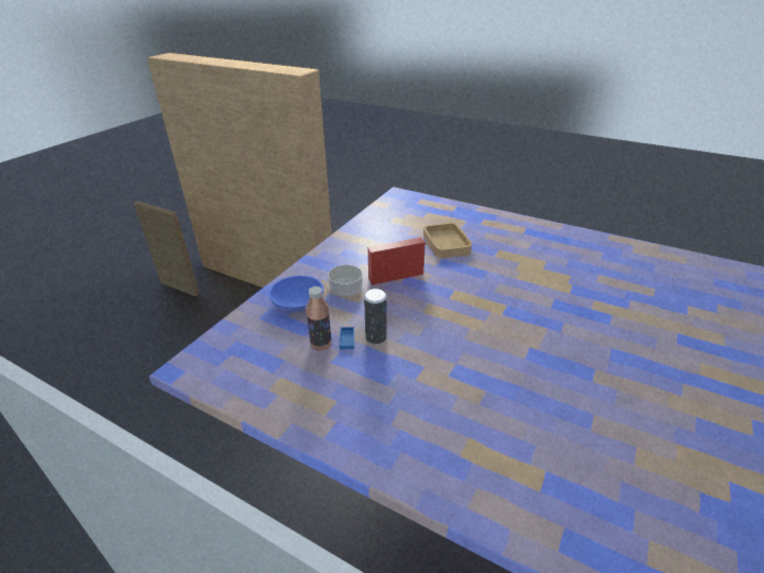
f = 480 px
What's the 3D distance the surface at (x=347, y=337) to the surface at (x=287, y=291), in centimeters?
25.8 centimeters

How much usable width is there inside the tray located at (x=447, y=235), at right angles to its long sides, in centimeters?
10.6 centimeters

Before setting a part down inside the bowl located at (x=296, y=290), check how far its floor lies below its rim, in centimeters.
3.5 centimeters

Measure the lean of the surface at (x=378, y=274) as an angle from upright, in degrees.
0 degrees

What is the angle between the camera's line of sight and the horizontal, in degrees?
35 degrees

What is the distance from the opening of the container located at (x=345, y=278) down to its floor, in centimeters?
4.0 centimeters

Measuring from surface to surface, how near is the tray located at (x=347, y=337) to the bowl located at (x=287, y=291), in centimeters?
10.1 centimeters

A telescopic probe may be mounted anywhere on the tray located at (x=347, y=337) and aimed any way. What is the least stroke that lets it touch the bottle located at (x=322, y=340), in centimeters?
1.9 centimeters

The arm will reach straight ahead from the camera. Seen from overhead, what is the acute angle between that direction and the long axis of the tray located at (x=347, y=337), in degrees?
2 degrees

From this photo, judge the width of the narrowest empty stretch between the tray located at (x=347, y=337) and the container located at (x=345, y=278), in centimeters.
14.1 centimeters

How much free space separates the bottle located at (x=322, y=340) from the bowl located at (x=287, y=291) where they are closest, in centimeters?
8.4 centimeters

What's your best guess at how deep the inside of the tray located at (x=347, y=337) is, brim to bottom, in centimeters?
0.9 centimeters

